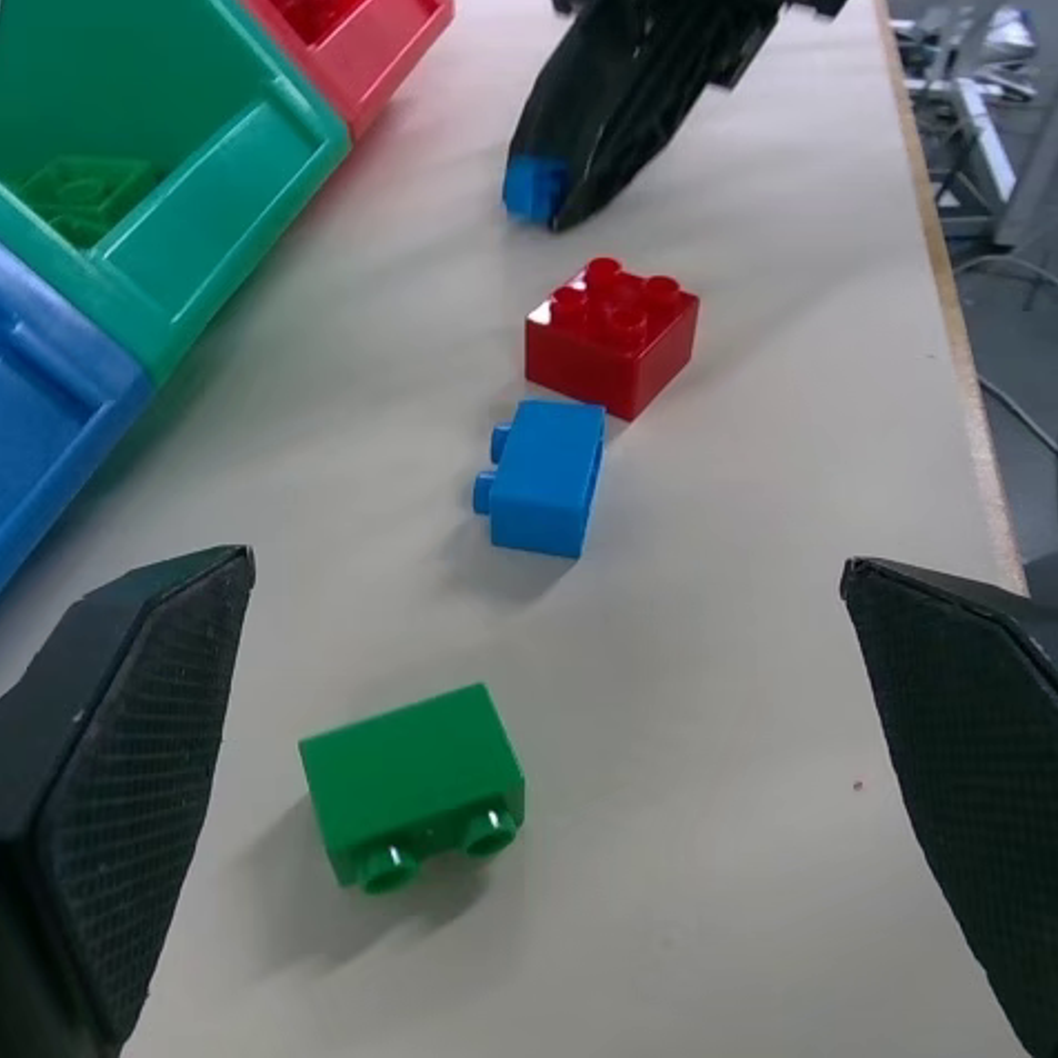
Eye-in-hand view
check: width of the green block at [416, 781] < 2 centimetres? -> no
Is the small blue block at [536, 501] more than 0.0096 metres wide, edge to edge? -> yes
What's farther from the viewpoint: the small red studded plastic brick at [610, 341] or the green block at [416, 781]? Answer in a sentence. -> Between the small red studded plastic brick at [610, 341] and the green block at [416, 781], the object deeper in the scene is the small red studded plastic brick.
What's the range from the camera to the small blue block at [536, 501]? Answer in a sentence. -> The distance from the camera to the small blue block at [536, 501] is 17.9 centimetres.
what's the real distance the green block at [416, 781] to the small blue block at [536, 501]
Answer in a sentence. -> The segment joining the green block at [416, 781] and the small blue block at [536, 501] has a length of 6.6 centimetres.
